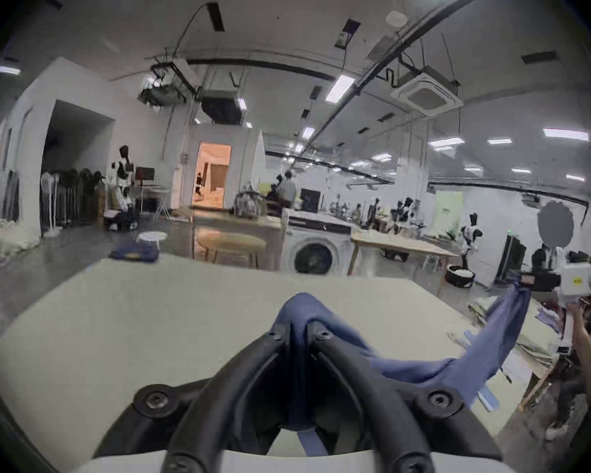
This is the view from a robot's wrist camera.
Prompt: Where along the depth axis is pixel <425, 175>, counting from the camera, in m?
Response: 5.945

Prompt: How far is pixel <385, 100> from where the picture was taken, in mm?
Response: 5300

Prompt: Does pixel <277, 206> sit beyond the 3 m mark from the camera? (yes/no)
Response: yes

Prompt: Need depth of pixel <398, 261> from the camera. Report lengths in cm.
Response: 425.5

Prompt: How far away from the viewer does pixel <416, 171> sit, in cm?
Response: 593.1

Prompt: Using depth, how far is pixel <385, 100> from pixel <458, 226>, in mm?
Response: 5008

